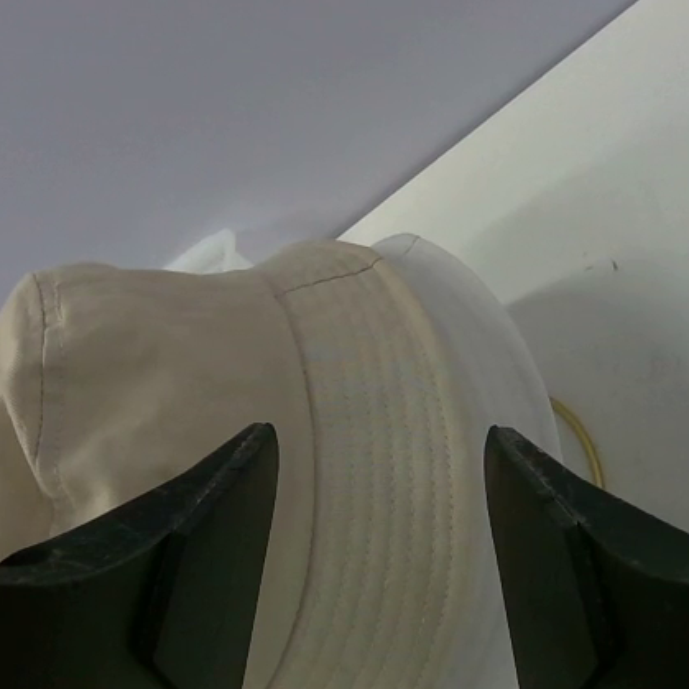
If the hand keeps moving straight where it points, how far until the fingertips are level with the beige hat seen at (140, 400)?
3.2 cm.

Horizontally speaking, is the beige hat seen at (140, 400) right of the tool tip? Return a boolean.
False

